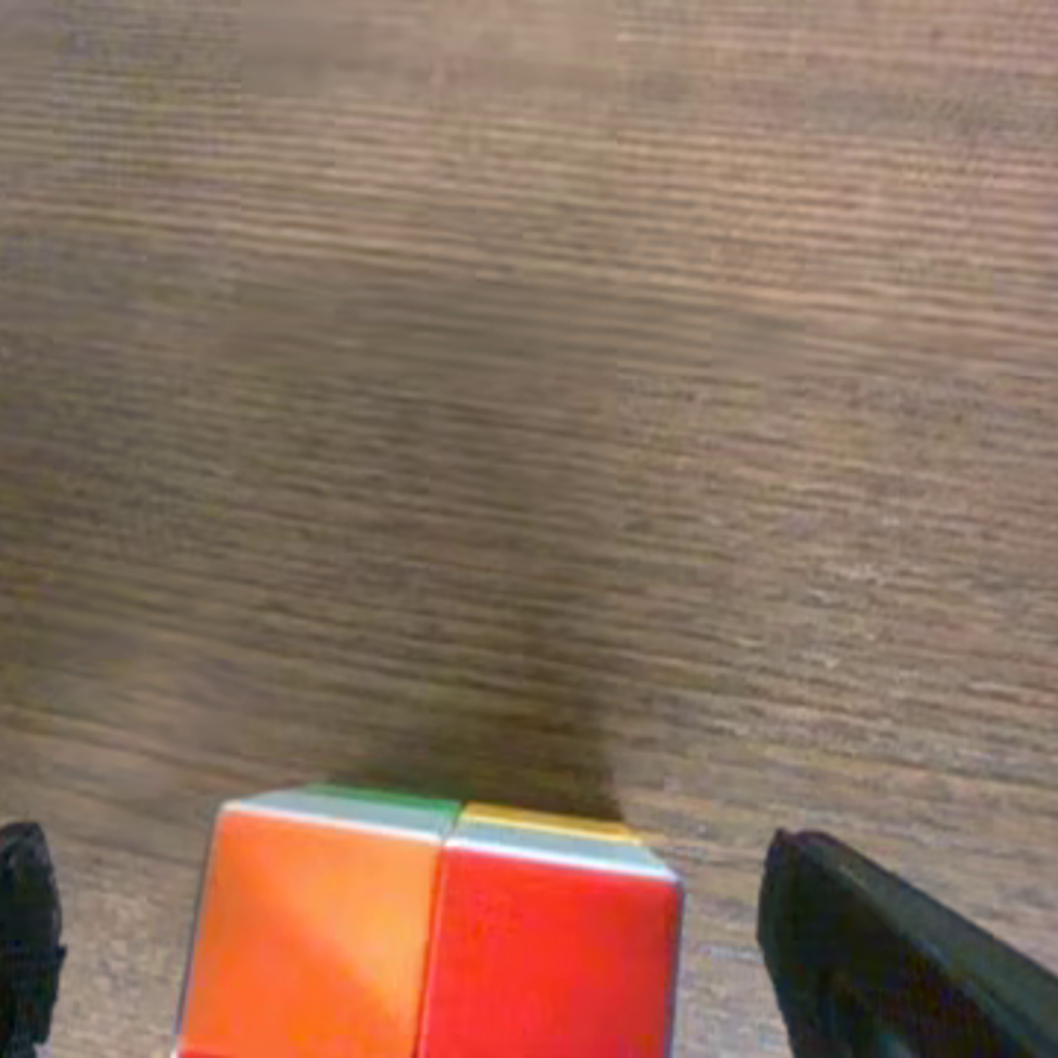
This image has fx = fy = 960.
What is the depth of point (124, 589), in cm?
15.9
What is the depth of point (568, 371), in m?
0.16
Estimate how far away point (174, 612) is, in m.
0.16
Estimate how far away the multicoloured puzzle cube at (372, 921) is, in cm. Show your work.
True span ≈ 4.8 cm
Endpoints: (201, 921), (677, 921)
Apparent span = 677 − 201 = 476 px
Distance = focal length × true span ÷ apparent span = 960 × 4.8 ÷ 476 = 9.7 cm
